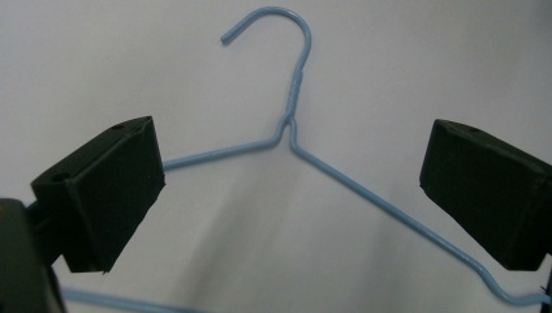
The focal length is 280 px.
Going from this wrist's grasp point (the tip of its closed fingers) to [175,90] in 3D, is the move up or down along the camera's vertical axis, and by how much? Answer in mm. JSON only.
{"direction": "up", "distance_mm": 37}

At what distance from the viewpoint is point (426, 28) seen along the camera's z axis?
207 millimetres

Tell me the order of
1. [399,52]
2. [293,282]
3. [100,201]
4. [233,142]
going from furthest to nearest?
[399,52]
[233,142]
[293,282]
[100,201]

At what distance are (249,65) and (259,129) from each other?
4.6cm

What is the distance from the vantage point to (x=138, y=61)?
184mm

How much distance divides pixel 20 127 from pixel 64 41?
0.205 feet

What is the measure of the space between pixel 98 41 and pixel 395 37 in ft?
0.673

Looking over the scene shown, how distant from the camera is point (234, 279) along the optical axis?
0.151m

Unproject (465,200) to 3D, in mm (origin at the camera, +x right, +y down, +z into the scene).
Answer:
(53, 12, 78)

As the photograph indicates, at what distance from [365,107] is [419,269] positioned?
102 millimetres

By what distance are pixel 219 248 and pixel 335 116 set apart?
0.106 meters

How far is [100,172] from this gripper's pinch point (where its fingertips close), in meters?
0.063

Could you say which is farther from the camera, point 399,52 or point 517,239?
point 399,52

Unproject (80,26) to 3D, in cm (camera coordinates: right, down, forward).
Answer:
(-13.2, -8.7, 18.9)

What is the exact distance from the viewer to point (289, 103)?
0.182 m

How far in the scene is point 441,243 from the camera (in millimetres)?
163

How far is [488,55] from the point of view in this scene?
0.669 feet

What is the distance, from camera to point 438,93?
192mm

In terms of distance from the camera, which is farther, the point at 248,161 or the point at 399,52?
the point at 399,52

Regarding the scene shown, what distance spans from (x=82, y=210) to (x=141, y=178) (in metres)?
0.022

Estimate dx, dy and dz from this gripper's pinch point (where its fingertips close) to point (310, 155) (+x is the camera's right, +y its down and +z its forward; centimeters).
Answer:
(1.6, 0.4, 6.5)

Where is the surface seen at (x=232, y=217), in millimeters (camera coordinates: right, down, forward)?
(-25, 34, 161)

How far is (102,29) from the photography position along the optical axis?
0.189 metres

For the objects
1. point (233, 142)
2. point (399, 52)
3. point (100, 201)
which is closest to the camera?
point (100, 201)

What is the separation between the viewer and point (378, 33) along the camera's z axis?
7.99 inches

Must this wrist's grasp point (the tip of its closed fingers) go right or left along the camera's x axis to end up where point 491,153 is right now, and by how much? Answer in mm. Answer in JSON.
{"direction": "right", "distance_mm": 49}
